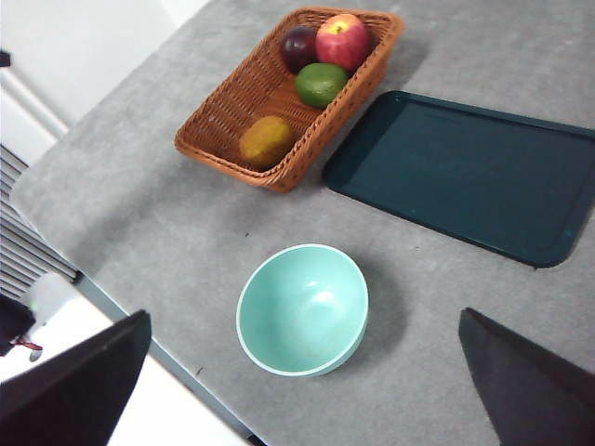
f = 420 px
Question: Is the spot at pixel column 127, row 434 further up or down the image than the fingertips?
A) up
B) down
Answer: B

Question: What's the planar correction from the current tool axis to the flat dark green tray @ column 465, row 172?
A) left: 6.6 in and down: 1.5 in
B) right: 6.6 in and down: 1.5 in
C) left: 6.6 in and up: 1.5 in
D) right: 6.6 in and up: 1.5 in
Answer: B

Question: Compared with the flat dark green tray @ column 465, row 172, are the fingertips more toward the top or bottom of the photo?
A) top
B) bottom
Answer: B

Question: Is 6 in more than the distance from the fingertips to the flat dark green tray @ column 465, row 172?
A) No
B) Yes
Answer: A

